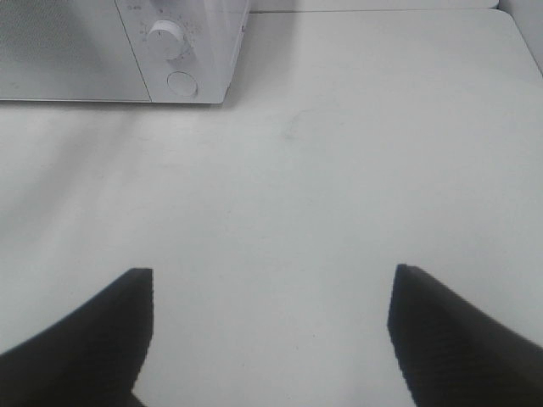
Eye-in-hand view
Image up/down needed from the gripper's centerline for the microwave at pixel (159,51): Up.
fingertips to the microwave along approach axis: 381 mm.
the round button at pixel (181,84) from gripper fingertips: 432 mm.
hand lateral shift for the microwave: 113 mm to the left.
